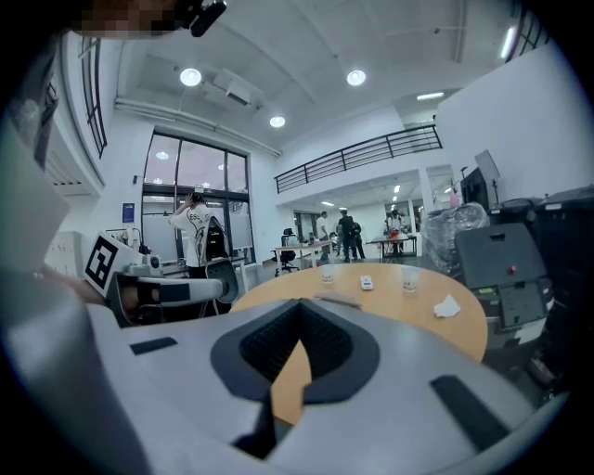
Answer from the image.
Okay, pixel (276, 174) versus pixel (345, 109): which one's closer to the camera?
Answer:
Pixel (345, 109).
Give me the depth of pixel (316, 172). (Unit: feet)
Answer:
Approx. 15.2 ft.
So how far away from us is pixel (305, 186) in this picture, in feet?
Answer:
Approx. 16.3 ft.
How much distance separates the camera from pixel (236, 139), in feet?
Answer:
Approx. 13.7 ft.
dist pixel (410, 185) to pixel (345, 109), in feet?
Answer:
Approx. 10.4 ft.
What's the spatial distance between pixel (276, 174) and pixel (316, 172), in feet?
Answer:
Approx. 6.4 ft.
